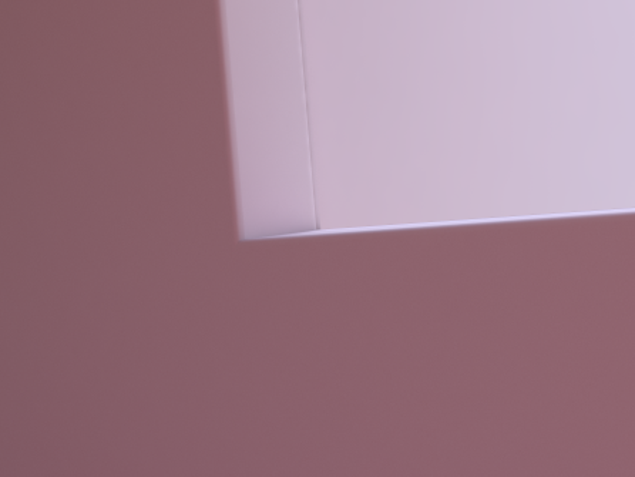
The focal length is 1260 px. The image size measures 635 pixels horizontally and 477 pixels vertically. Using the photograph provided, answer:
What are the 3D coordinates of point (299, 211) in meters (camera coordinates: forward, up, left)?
(2.99, 0.06, 0.04)

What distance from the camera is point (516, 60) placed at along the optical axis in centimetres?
362

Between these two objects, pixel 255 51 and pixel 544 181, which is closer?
pixel 255 51

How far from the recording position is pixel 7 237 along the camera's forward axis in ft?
12.3

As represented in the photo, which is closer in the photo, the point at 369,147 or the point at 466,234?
the point at 466,234

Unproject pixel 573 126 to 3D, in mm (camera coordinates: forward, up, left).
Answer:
(3772, 340, -772)

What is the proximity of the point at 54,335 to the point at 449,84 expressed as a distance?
130 cm

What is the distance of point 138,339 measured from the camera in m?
3.23

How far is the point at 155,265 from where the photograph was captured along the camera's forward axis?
3144mm

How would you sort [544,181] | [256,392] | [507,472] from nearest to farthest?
[507,472]
[256,392]
[544,181]

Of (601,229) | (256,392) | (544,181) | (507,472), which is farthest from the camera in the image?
(544,181)

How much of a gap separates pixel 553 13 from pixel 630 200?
0.65 metres

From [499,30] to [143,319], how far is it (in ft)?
4.26

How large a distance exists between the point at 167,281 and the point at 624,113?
165 centimetres

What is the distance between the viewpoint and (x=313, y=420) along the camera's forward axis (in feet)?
8.89

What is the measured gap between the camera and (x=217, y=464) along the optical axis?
3003 mm

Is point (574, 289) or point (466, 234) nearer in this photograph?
point (574, 289)

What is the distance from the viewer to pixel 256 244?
2.82m

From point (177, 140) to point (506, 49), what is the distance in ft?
3.56

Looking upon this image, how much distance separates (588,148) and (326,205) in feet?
3.50

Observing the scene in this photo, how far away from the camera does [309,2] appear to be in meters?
3.13

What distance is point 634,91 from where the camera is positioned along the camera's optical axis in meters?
3.98

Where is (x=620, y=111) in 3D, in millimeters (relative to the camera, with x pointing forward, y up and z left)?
(3925, 399, -954)
